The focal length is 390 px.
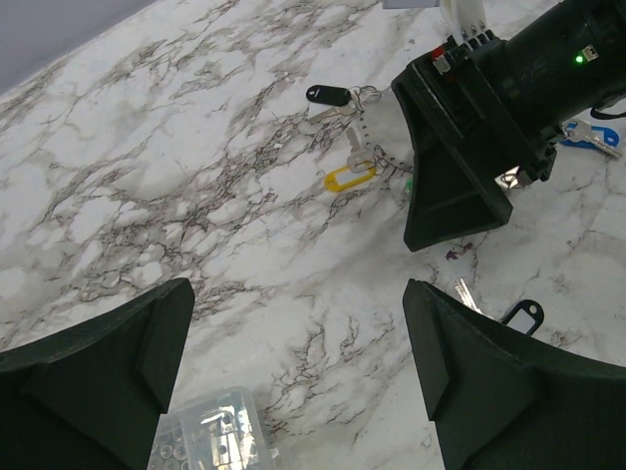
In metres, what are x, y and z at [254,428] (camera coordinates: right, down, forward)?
(-0.040, 0.133, 0.265)

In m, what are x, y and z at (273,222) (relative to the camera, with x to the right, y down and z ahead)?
(-0.036, -0.012, 0.360)

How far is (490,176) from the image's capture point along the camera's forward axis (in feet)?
0.713

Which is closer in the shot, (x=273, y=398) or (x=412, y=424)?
(x=412, y=424)

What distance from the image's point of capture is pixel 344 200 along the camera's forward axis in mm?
357

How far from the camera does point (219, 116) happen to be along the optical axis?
1.385ft

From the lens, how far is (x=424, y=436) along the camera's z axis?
272 millimetres

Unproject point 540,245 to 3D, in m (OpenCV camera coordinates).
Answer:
(0.183, 0.009, 0.311)

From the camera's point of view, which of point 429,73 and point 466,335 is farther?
point 429,73

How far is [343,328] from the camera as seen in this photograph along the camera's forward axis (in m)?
0.311

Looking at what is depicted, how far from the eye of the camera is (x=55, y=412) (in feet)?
0.237

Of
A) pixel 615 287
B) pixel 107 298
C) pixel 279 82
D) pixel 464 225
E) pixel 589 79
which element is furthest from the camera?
pixel 279 82

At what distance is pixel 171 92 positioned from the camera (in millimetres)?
449

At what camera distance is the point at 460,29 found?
214 mm

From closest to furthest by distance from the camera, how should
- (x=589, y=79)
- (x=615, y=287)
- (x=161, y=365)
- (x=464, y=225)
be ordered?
(x=161, y=365), (x=589, y=79), (x=464, y=225), (x=615, y=287)

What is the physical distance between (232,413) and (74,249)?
0.243m

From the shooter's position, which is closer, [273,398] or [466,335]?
[466,335]

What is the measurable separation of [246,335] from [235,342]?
0.011 m

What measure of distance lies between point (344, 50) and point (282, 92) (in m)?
0.084

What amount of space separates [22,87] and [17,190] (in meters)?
0.161

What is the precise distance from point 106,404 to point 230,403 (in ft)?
0.633

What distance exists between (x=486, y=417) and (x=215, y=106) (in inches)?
16.41

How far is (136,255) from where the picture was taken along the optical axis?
37.0 cm
